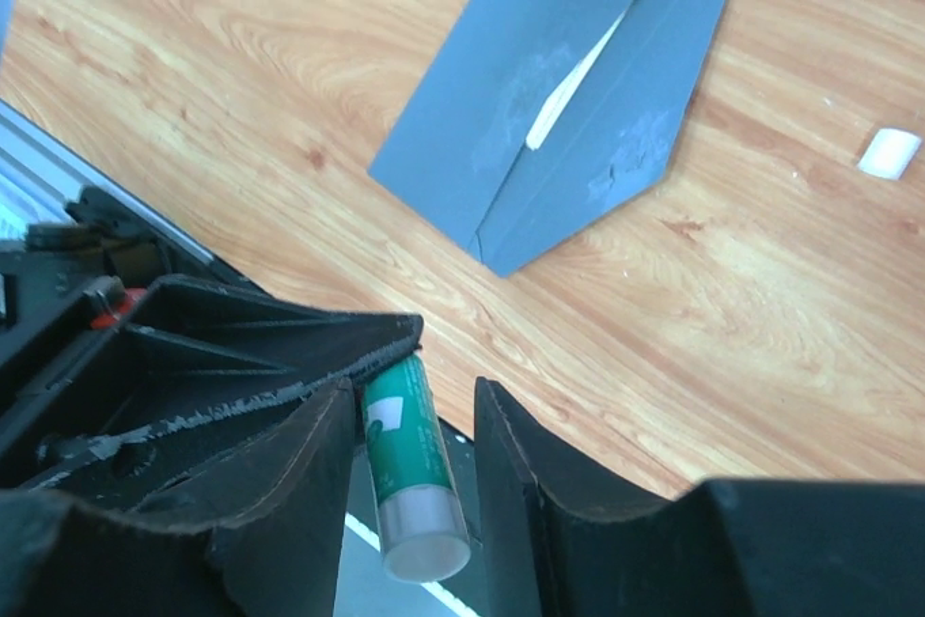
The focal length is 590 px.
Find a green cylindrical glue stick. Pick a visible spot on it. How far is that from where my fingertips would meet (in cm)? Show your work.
Where the fingertips would meet: pixel (389, 393), depth ≈ 14.9 cm
Green cylindrical glue stick: pixel (424, 537), depth ≈ 11.9 cm
Ahead = object depth - fingertip depth = 11.9 - 14.9 = -3.0 cm
Right of the fingertips ≈ 0.8 cm
Down from the fingertips ≈ 2.6 cm
Distance = √(ahead² + right² + down²) = √((-3.0)² + 0.8² + 2.6²) = 4.0 cm
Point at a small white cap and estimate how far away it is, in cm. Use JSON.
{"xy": [884, 162], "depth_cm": 30.1}
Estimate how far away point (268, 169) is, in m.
0.459
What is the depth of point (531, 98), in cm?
37.2
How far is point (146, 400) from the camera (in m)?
0.153
